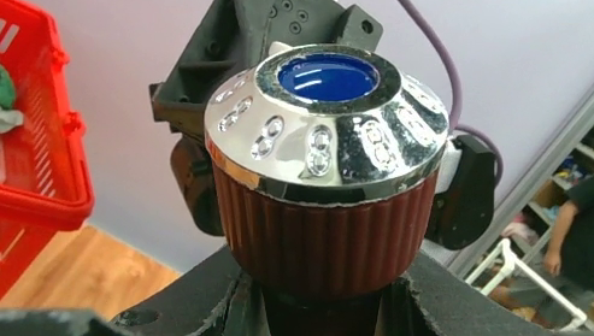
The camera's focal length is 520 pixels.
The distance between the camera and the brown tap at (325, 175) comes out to 7 centimeters.
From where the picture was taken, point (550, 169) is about 84 centimeters away.
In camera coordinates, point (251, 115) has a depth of 8 centimeters.
